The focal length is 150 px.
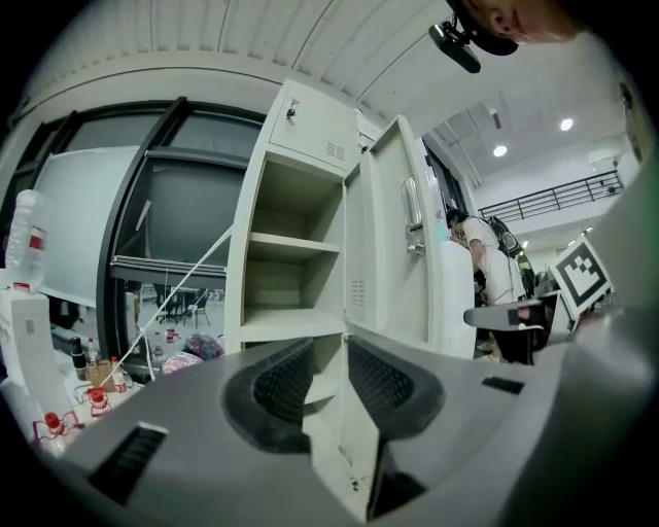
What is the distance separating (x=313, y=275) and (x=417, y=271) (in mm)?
436

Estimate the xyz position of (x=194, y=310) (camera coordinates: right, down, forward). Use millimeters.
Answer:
(-920, 325, 825)

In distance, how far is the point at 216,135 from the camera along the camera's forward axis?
0.962 meters

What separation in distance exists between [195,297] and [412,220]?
122.8 cm

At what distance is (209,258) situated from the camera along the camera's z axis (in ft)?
2.706

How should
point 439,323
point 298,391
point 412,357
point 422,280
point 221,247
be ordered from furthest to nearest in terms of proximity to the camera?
point 221,247
point 422,280
point 439,323
point 298,391
point 412,357

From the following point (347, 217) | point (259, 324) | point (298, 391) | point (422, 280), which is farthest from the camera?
point (347, 217)

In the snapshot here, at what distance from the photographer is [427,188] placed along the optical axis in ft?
0.679

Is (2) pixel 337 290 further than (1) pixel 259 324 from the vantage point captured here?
Yes

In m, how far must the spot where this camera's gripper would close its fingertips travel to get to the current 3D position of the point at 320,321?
0.276

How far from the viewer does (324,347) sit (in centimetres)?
48.0

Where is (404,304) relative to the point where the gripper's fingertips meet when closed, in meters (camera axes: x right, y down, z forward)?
(0.110, 0.014, 0.121)

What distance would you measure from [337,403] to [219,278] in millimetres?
878

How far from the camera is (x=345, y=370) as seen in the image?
0.374 m

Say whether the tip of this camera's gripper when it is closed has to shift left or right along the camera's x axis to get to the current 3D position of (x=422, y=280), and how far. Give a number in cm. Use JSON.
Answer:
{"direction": "right", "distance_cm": 12.5}

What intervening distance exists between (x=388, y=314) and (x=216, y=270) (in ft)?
3.149

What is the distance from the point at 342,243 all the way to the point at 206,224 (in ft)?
3.265

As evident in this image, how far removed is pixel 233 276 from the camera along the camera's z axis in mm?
271

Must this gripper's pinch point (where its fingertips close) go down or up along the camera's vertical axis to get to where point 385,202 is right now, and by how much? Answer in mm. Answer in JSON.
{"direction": "up", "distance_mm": 176}

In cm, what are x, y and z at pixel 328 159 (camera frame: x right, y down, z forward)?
(-0.5, -32.3, 43.2)

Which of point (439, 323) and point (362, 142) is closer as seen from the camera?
point (439, 323)

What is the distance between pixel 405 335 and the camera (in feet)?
0.715

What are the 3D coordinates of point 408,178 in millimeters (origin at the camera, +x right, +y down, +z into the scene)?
(135, -146, 235)

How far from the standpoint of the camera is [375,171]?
1.052ft

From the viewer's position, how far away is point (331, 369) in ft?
1.415

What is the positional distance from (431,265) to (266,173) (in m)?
0.493

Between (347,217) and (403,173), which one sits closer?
(403,173)
